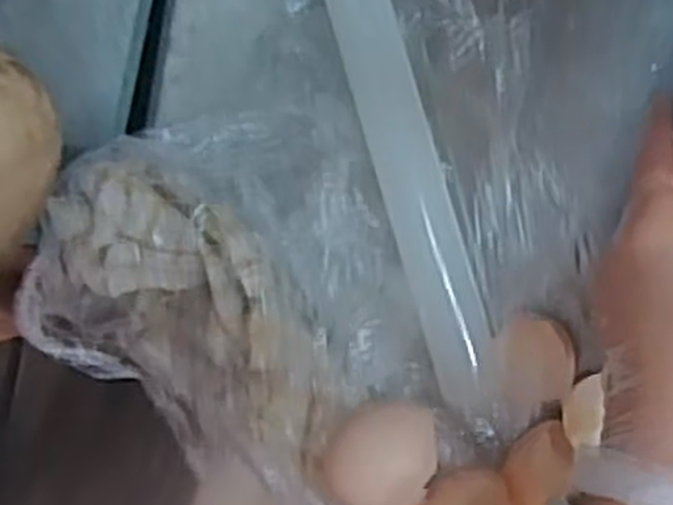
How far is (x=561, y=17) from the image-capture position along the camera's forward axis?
0.414 m

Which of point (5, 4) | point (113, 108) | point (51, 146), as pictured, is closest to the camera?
point (51, 146)

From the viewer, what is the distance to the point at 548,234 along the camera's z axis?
0.415 metres

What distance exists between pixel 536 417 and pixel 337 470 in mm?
91

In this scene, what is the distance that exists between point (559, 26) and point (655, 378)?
18.2 centimetres

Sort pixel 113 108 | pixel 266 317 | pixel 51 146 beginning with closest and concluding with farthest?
1. pixel 51 146
2. pixel 266 317
3. pixel 113 108

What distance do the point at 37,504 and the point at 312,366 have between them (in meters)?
0.270

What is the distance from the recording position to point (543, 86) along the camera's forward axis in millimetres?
415

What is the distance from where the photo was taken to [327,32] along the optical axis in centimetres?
42.7

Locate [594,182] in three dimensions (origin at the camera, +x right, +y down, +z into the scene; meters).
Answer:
(0.108, -0.029, 0.410)

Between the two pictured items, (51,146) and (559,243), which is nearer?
(51,146)

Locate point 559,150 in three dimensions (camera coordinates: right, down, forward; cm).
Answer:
(9.3, -4.2, 41.3)

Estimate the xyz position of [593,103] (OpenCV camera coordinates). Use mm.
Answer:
(107, -62, 410)

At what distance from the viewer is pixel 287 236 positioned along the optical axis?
425 millimetres

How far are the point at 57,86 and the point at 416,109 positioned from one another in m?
0.137

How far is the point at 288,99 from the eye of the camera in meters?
0.427

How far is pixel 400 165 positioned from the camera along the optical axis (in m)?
0.415

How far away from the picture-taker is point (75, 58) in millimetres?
405

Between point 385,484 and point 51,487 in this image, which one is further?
point 51,487

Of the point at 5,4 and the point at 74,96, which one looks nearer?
the point at 5,4

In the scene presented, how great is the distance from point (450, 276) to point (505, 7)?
0.377ft

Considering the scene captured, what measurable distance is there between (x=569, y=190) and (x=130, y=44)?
0.644 ft

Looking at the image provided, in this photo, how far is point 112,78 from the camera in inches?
17.23
